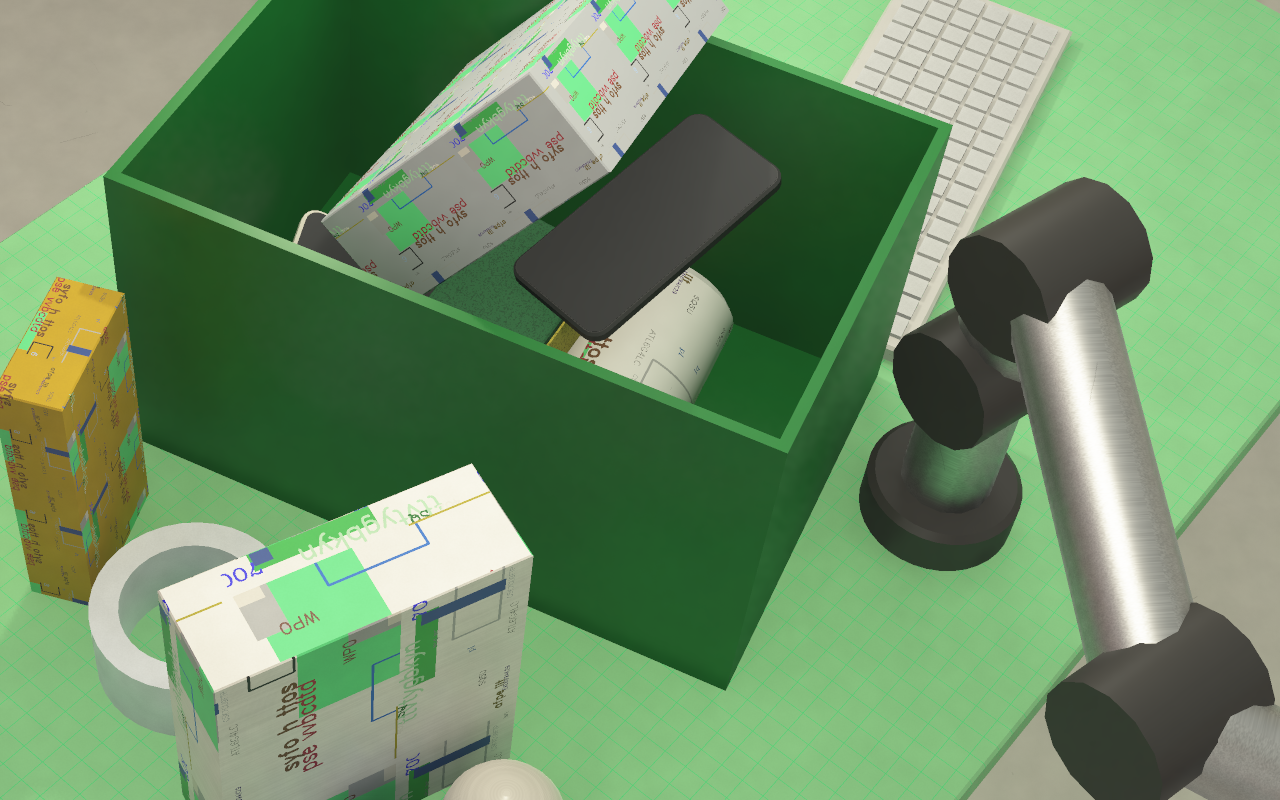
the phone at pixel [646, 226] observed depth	46.3 in
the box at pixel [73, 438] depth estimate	42.7 in
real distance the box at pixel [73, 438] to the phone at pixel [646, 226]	12.8 in
